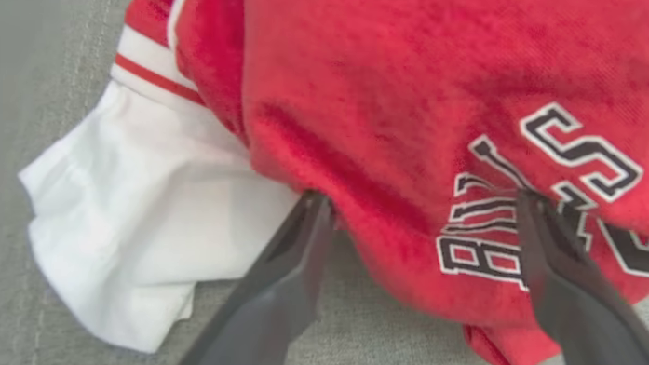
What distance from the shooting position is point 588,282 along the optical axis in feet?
0.24

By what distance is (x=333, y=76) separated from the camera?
91 millimetres

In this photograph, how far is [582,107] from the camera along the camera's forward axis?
0.265 ft

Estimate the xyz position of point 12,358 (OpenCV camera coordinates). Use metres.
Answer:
(-0.098, 0.056, 0.163)

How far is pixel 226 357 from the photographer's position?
71 mm

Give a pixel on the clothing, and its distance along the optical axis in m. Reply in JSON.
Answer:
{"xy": [464, 13], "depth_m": 0.079}

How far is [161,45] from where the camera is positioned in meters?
0.16

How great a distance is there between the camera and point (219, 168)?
0.15 meters

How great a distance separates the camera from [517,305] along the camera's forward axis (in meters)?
0.12

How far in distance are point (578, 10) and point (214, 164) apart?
0.362ft

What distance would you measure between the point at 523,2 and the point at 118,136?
12.6 cm

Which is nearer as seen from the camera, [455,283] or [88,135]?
[455,283]

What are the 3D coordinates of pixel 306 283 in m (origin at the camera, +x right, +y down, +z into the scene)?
(-0.003, 0.019, 0.090)

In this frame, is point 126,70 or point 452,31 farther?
point 126,70

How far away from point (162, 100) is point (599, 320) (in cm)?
14.0

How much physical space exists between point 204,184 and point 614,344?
0.12 metres

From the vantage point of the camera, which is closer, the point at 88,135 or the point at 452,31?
the point at 452,31

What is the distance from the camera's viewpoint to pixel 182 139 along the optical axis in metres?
0.15
